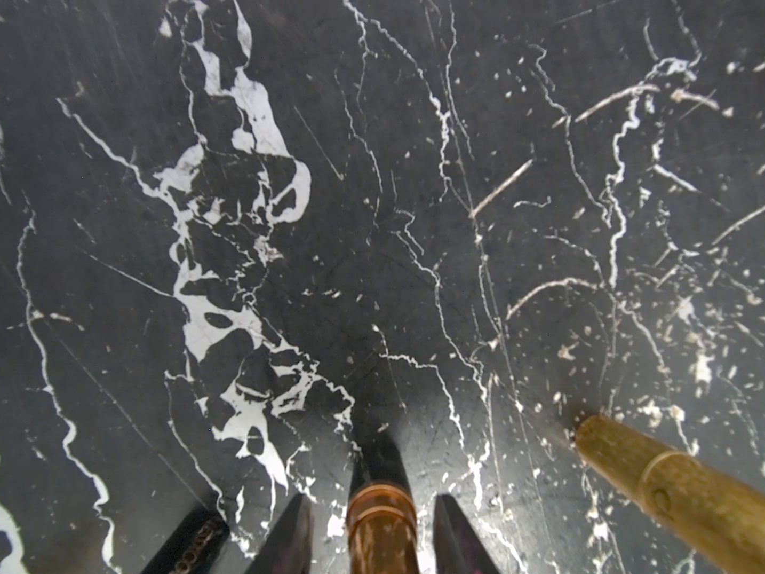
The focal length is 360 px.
Question: The gold lipsticks at pixel (706, 523), relative to the gripper: left side or right side? Tell me briefly.
Answer: Confirmed: right.

Question: The black tube at pixel (174, 571), relative to the gripper: left side or right side? Tell me briefly.
Answer: Confirmed: left.

Question: Seen from my wrist camera, is the black tube at pixel (174, 571) above or below my line, and how far? Tell me briefly.
Answer: Target offset 25 mm down.

Question: What's the distance between the gripper's fingertips and the copper lipstick at pixel (384, 548)? Tell me briefly.
Answer: roughly 15 mm

